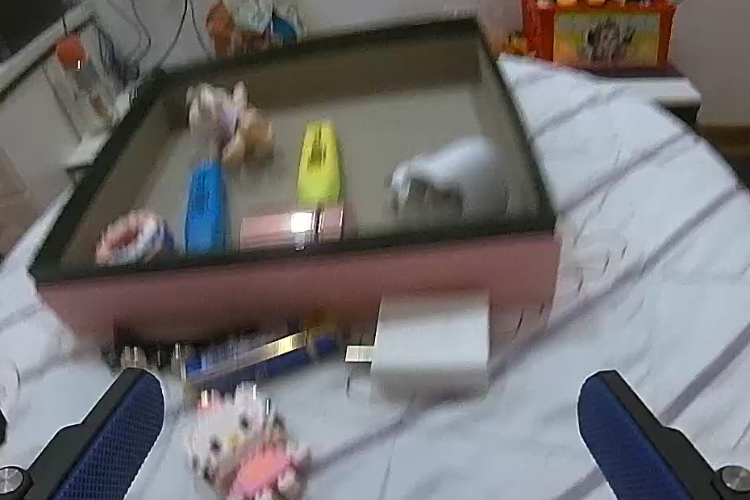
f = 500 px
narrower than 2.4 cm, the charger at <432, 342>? No.
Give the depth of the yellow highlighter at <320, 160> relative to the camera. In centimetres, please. 32.8 cm.
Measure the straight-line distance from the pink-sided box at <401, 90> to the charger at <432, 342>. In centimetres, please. 24.8 cm.
